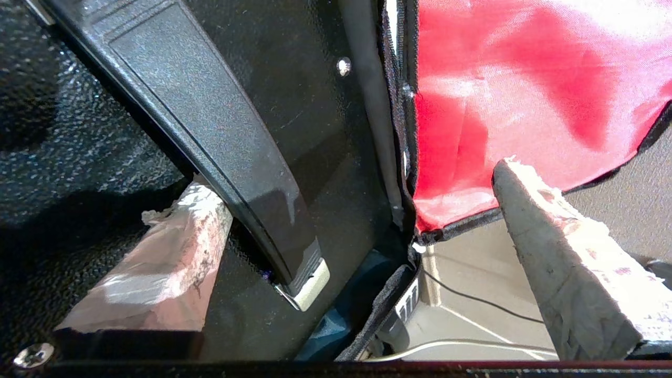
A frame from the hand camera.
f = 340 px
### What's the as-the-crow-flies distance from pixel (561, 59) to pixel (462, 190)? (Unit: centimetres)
Roughly 9.8 centimetres in a straight line.

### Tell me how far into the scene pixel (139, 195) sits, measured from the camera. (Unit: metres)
Close to 0.114 metres.

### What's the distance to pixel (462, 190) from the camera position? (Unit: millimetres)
240 millimetres, roughly.

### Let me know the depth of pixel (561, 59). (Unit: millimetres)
Looks like 179 millimetres.

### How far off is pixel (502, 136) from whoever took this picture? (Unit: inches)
Its depth is about 8.3 inches.

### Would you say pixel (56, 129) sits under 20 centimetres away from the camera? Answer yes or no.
yes

